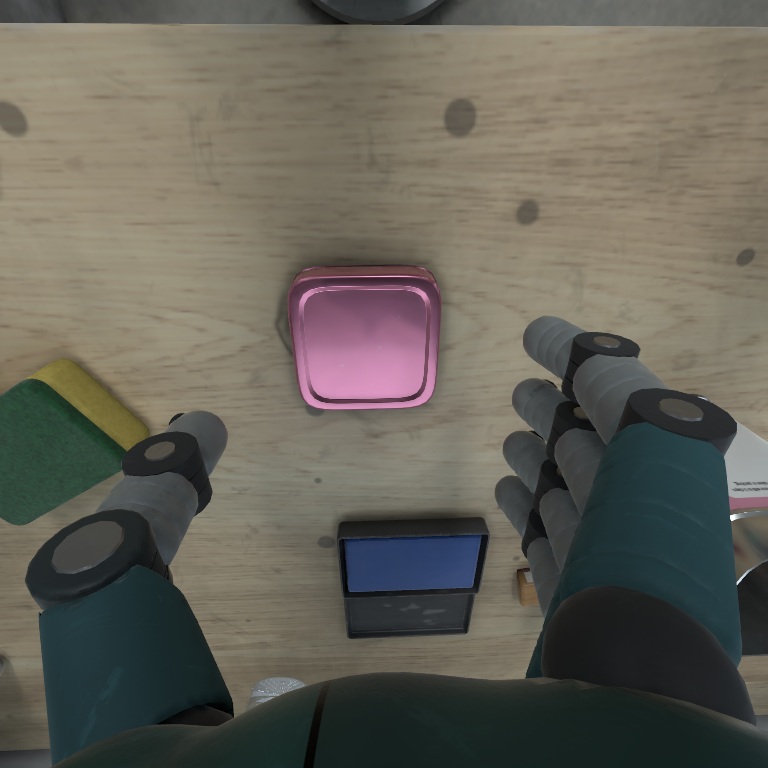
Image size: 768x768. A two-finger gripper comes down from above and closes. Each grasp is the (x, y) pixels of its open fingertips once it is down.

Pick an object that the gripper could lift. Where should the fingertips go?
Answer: [[282, 337], [447, 335]]

